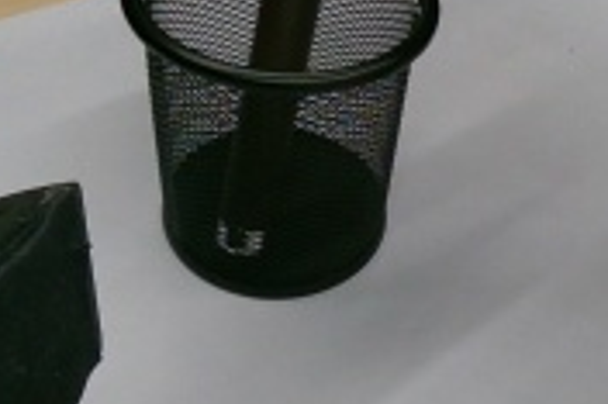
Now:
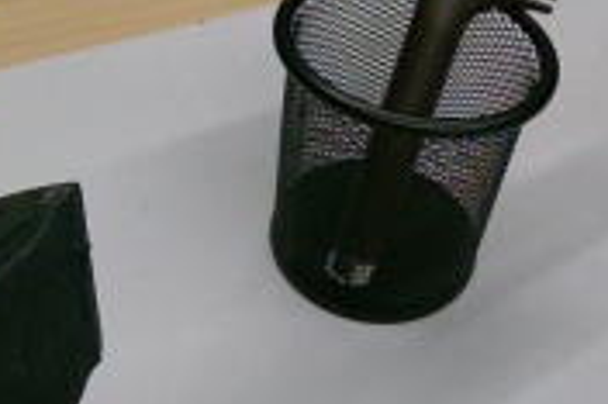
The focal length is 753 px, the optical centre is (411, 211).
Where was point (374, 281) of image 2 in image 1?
[267, 251]
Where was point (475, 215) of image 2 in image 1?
[366, 176]
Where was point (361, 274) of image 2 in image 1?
[253, 244]
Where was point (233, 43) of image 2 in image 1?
hidden
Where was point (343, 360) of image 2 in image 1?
[241, 339]
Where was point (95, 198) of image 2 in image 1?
out of view
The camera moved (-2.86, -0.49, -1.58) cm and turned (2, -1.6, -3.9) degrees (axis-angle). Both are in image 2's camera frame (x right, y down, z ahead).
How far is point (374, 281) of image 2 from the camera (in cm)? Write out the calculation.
In image 1: (267, 251)
Lens distortion: small
Without the rotation = (267, 251) rotated by (-2, 1.6, 3.9) degrees = (285, 268)
Shift in x = 285 − 374 = -89 px
Pixels from centre = 285 − 411 = -126 px
Depth = (focal length × move right − pixels from centre × move ahead) / shift = (753 × (-2.86) − (-126) × (-1.58)) / (-89) = (-2153.58 − 199.08) / (-89) = -2352.66 / (-89) = 26.4 cm
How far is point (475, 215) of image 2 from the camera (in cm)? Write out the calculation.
In image 1: (366, 176)
Lens distortion: small
Without the rotation = (366, 176) rotated by (-2, 1.6, 3.9) degrees = (389, 200)
Shift in x = 389 − 475 = -86 px
Pixels from centre = 389 − 411 = -22 px
Depth = (focal length × move right − pixels from centre × move ahead) / shift = (753 × (-2.86) − (-22) × (-1.58)) / (-86) = (-2153.58 − 34.76) / (-86) = -2188.34 / (-86) = 25.4 cm
